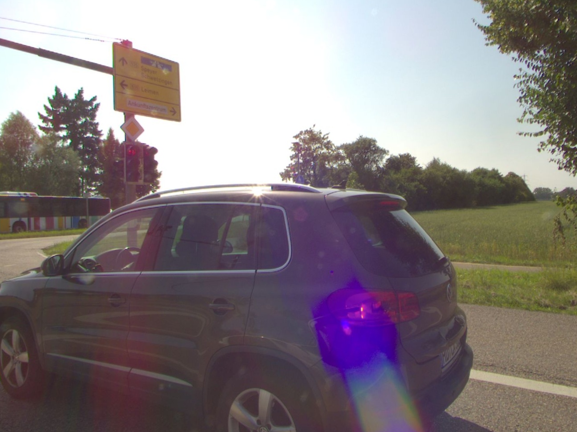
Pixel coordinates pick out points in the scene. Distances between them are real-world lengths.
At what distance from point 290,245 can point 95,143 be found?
6935 centimetres

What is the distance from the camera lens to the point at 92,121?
63275 mm

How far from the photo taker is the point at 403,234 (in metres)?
2.60

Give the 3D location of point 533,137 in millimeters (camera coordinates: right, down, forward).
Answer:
(5114, -1576, 8921)

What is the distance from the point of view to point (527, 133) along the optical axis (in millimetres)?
9030

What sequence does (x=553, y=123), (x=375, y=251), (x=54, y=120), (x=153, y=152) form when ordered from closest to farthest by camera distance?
(x=375, y=251), (x=553, y=123), (x=153, y=152), (x=54, y=120)

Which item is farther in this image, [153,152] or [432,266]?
[153,152]

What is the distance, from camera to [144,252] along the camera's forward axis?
3.05 meters

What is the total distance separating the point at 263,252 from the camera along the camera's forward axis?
2532mm

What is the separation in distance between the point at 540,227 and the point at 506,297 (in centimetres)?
1620

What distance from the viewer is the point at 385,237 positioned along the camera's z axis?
2451 mm

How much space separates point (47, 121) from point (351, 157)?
43.2m

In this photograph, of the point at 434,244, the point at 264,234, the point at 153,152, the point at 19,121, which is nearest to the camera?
the point at 264,234

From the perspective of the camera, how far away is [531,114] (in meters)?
9.42

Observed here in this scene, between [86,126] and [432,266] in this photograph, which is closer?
[432,266]

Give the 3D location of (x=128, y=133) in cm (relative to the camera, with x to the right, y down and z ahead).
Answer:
(-505, -251, 1410)

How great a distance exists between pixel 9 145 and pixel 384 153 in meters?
38.5

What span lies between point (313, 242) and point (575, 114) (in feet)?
25.1

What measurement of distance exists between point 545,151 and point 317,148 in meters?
62.6

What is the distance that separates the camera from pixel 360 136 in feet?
166

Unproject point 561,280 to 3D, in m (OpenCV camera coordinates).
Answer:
(5.21, 1.18, 8.17)

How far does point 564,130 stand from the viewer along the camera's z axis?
8.11m

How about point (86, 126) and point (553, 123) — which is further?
point (86, 126)
